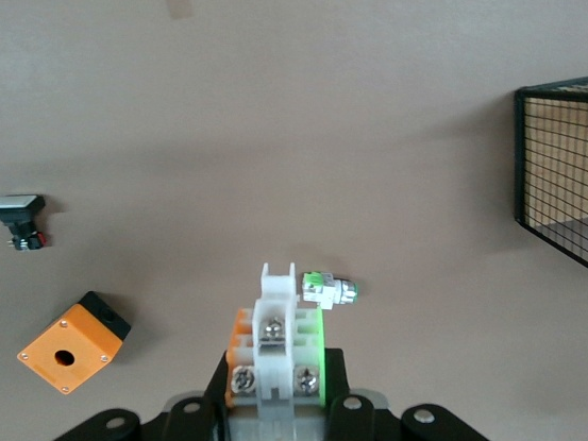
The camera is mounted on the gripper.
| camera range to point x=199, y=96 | 0.432 meters. |
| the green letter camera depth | Can't see any green letter. |
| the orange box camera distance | 0.457 meters. |
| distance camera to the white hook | No white hook in view. |
